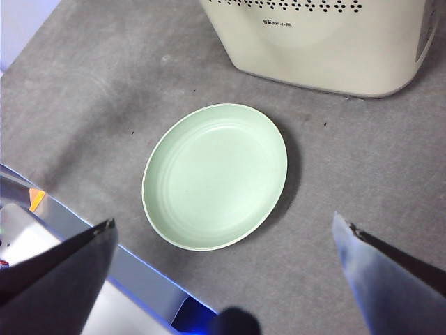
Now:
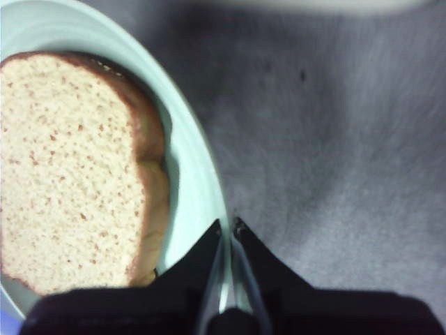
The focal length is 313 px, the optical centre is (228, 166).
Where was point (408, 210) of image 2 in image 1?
[374, 196]
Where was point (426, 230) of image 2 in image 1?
[383, 207]
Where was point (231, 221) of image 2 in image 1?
on the gripper
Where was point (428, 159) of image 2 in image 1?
[387, 171]
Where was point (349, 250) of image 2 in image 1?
[338, 216]
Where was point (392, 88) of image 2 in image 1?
[372, 136]
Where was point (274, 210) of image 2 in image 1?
[298, 190]
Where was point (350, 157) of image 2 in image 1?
[345, 166]
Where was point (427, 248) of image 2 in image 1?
[382, 217]
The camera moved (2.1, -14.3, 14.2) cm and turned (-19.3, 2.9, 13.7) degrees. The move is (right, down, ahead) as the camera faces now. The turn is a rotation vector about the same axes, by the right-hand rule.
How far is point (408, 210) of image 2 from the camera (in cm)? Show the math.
In image 1: (374, 196)
Lens distortion: small
Without the rotation = (374, 196) rotated by (19.3, -2.9, -13.7) degrees = (351, 55)
Parallax in y = 55 − 210 = -155 px
Pixels from centre = 55 − 166 = -111 px
Depth = (focal length × move down − pixels from centre × move ahead) ÷ parallax = (313 × (-14.3) − (-111) × 14.2) ÷ (-155) = (-4475.9 − (-1576.2)) ÷ (-155) = -2899.7 ÷ (-155) = 18.7 cm
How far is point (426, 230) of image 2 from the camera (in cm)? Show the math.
In image 1: (383, 207)
Lens distortion: small
Without the rotation = (383, 207) rotated by (19.3, -2.9, -13.7) degrees = (361, 65)
Parallax in y = 65 − 230 = -165 px
Pixels from centre = 65 − 166 = -101 px
Depth = (focal length × move down − pixels from centre × move ahead) ÷ parallax = (313 × (-14.3) − (-101) × 14.2) ÷ (-165) = (-4475.9 − (-1434.2)) ÷ (-165) = -3041.7 ÷ (-165) = 18.4 cm
